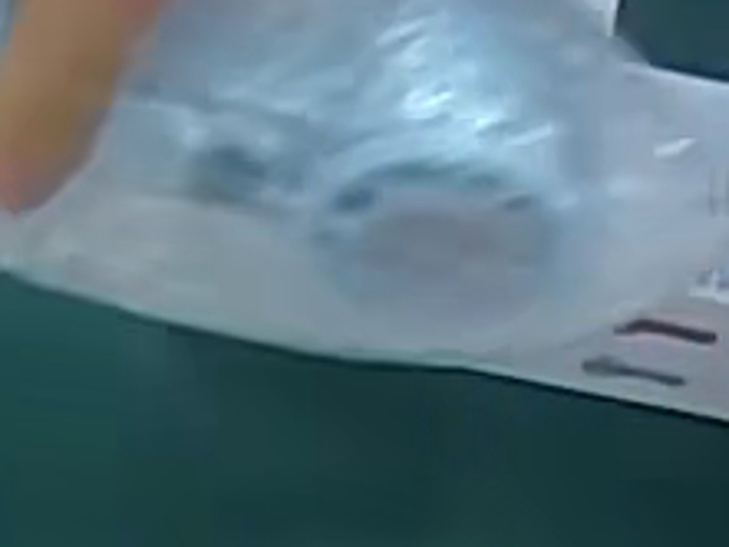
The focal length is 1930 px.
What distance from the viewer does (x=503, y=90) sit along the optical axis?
363 mm

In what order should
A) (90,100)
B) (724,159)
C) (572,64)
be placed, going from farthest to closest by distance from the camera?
1. (724,159)
2. (572,64)
3. (90,100)

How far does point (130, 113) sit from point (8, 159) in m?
0.031

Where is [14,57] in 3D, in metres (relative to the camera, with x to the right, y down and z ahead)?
(-0.061, -0.038, 0.332)

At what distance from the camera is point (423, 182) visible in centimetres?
36.1

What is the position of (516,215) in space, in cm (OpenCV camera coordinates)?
(2.8, -1.1, 36.5)

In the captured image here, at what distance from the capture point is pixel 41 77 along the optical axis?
13.18 inches

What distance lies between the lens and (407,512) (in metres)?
0.612

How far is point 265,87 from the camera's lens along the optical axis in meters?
0.362

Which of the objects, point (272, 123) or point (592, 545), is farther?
point (592, 545)

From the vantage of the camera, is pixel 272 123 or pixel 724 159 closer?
pixel 272 123

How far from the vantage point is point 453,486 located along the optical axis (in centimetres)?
61.1

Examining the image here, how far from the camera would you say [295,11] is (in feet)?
1.193

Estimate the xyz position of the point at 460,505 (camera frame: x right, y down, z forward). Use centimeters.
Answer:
(3.0, 7.3, 61.3)

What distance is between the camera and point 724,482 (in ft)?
1.989

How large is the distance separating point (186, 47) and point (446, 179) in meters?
0.056

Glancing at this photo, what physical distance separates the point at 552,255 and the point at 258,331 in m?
0.060

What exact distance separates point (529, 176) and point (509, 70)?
0.068 feet

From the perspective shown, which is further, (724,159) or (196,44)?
(724,159)

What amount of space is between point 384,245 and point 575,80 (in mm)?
48

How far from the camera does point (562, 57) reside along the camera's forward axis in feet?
1.223

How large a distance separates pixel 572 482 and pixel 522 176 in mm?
264

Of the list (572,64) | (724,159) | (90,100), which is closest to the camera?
(90,100)
